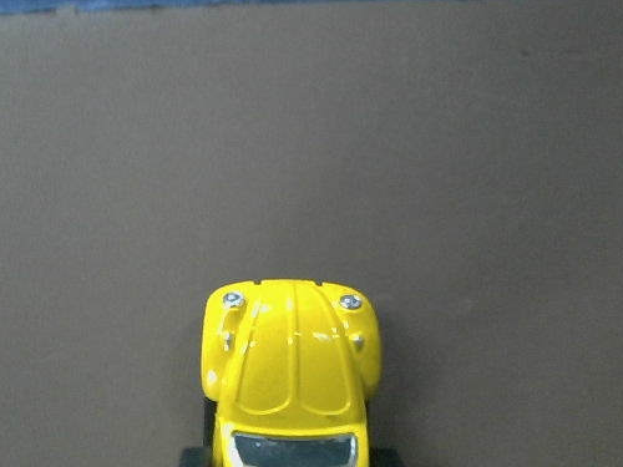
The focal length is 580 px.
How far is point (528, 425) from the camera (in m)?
0.18
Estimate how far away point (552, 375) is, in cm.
18.2
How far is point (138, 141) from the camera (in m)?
0.19
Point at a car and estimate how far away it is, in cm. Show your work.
Position in the image: (292, 348)
Edges: (201, 372), (380, 372)
Span in pixels = 380 − 201 = 179 px
Real span ≈ 4.7 cm
Distance = focal length × real span ÷ span in pixels = 580 × 4.7 ÷ 179 = 15.2 cm
